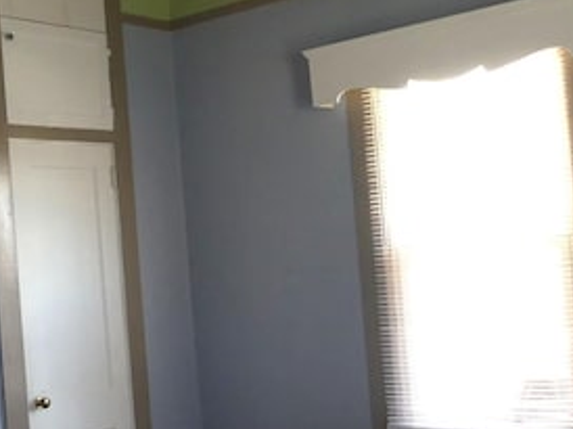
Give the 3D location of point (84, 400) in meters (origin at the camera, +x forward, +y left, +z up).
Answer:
(4.05, 0.86, -0.80)

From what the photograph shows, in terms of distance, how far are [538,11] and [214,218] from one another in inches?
67.4

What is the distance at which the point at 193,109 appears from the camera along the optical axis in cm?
464

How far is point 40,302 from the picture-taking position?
3915mm

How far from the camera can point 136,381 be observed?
14.1 ft

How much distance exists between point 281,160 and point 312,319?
0.71 metres

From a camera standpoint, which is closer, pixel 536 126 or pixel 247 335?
pixel 536 126

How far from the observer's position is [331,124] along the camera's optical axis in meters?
4.19

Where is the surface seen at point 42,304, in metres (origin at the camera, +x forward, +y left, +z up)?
(3.92, 1.01, -0.37)

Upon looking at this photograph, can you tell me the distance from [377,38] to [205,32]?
38.4 inches

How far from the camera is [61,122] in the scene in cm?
406

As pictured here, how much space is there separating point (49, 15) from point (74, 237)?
37.3 inches

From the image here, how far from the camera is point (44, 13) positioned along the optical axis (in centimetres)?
404

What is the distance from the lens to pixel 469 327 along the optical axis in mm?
3890

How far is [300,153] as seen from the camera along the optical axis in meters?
4.29

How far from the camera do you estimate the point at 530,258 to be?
3765mm

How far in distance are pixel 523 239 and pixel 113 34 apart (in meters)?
1.97

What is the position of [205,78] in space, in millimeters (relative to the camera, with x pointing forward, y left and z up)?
(4599, 384, 641)

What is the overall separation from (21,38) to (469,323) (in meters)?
2.13
